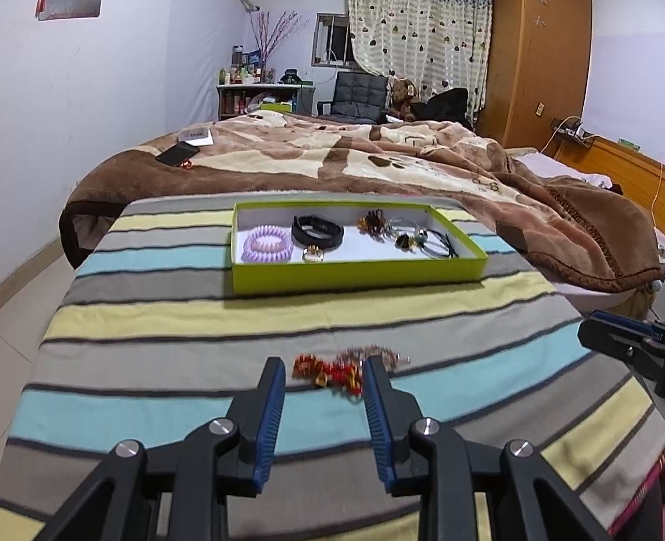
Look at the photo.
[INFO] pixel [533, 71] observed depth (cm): 144.8
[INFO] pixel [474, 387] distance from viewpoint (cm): 22.1
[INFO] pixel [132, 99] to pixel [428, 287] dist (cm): 192.2
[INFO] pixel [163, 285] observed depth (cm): 28.1
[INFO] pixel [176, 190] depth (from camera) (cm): 67.3
